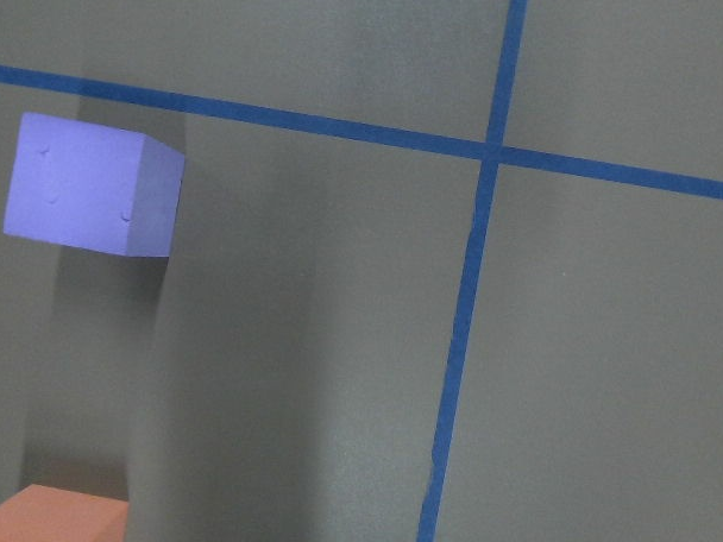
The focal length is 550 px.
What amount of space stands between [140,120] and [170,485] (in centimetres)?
22.0

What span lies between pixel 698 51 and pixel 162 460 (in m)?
0.400

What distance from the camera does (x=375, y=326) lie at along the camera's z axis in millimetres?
327

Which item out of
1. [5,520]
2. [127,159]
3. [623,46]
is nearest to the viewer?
[127,159]

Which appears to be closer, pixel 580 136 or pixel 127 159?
pixel 127 159

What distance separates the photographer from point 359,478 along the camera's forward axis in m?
0.329

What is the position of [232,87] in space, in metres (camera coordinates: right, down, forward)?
(-0.076, -0.109, 0.324)

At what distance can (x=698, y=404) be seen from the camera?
0.327 metres

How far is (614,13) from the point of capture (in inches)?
12.66

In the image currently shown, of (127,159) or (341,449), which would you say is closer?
(127,159)

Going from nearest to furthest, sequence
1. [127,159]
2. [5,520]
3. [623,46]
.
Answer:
[127,159] → [5,520] → [623,46]

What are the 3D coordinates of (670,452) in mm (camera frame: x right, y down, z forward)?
(184, 108, 328)

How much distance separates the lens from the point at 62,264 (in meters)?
0.327

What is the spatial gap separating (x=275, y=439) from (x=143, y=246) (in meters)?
0.137

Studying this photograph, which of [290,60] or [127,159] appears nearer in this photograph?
[127,159]

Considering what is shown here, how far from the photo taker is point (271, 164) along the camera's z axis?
1.066ft

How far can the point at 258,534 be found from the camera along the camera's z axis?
1.083 feet

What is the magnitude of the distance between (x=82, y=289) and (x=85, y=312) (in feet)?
0.045

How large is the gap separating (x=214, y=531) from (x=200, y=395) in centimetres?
8.4

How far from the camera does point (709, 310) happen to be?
326 millimetres

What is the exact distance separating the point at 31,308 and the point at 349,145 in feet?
0.703

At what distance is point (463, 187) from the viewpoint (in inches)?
12.78

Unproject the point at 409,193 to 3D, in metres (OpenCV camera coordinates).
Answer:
(0.028, -0.046, 0.325)
